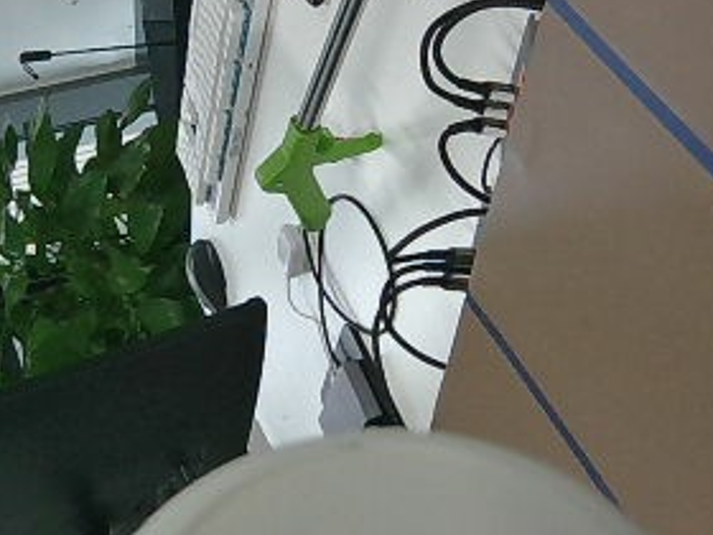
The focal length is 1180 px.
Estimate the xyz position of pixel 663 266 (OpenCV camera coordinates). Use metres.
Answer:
(0.150, -0.001, 0.590)

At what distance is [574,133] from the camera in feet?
2.05

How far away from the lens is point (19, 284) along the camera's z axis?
290.6cm

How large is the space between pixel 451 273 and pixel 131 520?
0.46 meters

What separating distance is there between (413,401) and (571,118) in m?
0.49

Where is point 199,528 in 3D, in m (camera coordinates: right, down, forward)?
(-0.016, 0.027, 0.123)

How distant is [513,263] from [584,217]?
0.295 feet

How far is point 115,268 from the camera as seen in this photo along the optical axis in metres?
2.91

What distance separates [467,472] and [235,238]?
4.458 ft

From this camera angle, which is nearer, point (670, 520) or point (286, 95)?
point (670, 520)

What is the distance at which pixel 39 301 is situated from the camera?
9.683 ft

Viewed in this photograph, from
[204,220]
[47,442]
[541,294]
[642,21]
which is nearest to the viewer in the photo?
[642,21]

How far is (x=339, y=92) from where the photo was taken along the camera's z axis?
1.07 meters

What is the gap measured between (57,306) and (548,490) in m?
2.93

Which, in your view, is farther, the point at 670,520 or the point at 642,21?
the point at 670,520

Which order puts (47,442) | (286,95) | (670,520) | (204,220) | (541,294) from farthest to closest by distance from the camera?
(204,220) > (286,95) > (47,442) > (541,294) > (670,520)

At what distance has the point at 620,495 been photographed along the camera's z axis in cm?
68.8

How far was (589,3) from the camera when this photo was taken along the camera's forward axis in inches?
22.90

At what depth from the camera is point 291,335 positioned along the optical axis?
4.484ft

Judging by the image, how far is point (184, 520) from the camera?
0.12 m

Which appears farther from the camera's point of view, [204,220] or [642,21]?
[204,220]

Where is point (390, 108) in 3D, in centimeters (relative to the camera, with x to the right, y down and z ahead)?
(2.9, -13.3, 98.4)

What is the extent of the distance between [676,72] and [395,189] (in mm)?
492
